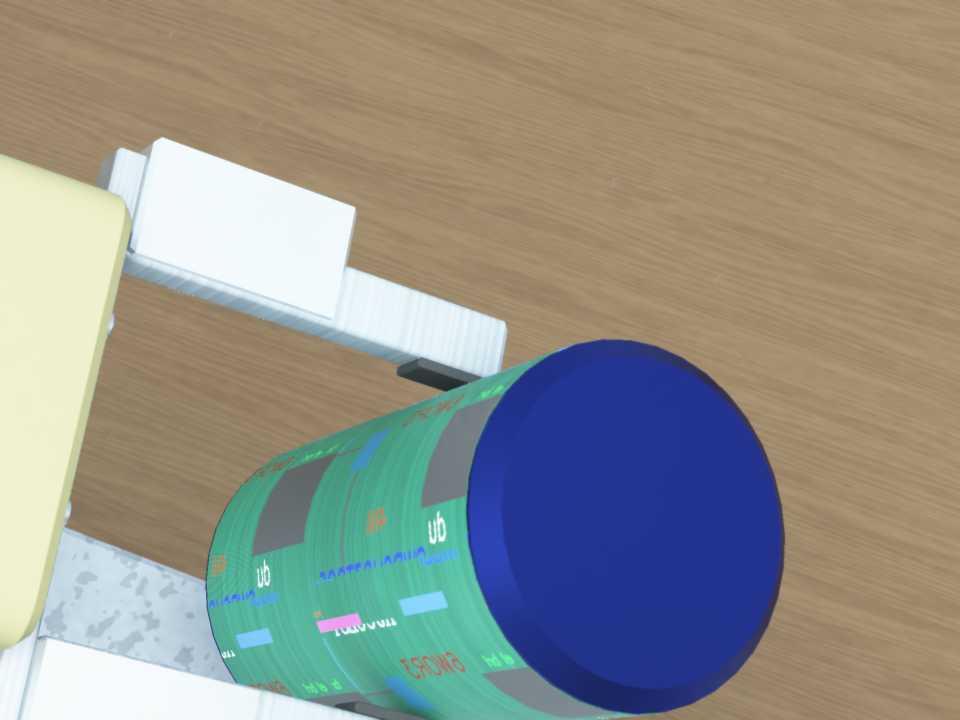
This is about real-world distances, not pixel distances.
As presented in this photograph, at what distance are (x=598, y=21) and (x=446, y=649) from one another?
1.20m

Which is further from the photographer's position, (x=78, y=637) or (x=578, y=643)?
(x=78, y=637)

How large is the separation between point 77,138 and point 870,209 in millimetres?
539

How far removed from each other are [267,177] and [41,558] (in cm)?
9.3

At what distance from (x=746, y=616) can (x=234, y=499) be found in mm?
129

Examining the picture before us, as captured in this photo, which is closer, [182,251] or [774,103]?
[182,251]

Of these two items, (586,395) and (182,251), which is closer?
(586,395)

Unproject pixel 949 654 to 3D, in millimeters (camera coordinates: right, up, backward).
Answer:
(283, -178, -1345)

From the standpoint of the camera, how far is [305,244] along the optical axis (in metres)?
0.43

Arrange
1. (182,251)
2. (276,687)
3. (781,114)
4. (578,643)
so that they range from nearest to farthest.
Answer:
(578,643)
(182,251)
(276,687)
(781,114)

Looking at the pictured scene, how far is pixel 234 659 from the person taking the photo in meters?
0.46

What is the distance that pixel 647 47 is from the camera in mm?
1547

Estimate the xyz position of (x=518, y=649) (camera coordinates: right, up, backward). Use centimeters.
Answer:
(0.6, -4.9, -37.4)

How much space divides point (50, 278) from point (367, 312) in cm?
7.4

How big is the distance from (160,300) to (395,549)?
3.574ft

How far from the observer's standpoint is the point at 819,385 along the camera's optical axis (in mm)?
1428

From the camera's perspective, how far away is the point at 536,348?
4.737 ft

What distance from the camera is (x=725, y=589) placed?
392mm

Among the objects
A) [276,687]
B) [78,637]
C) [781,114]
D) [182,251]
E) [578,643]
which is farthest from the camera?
[781,114]

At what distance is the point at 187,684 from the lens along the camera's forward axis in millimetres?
397

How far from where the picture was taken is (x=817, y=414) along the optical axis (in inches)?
55.85

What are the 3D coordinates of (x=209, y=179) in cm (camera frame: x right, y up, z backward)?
(-5.1, 3.4, -41.8)

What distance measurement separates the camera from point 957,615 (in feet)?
4.45
